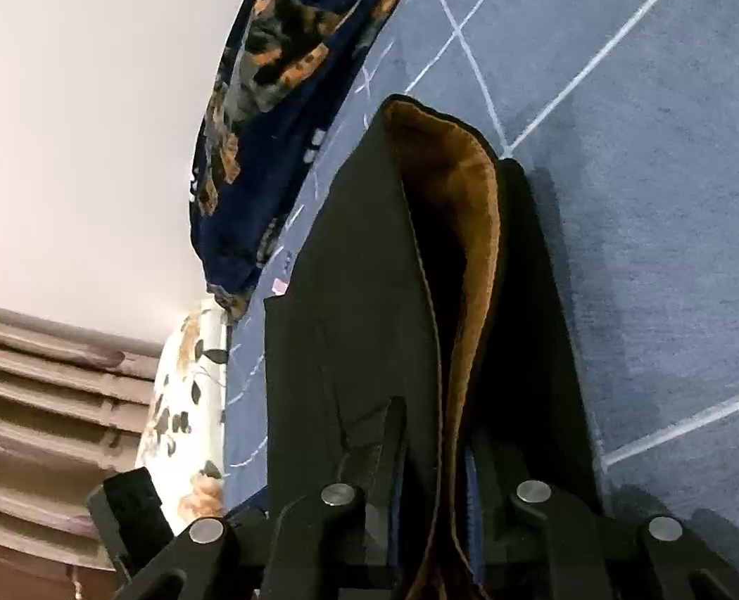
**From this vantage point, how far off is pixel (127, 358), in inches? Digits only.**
45.2

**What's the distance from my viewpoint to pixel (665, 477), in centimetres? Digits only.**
7.8

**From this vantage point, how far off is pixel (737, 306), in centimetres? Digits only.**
6.9

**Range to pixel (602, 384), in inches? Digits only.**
4.0

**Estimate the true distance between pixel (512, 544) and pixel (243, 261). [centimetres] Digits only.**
54.9

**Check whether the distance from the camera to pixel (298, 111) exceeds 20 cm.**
Yep

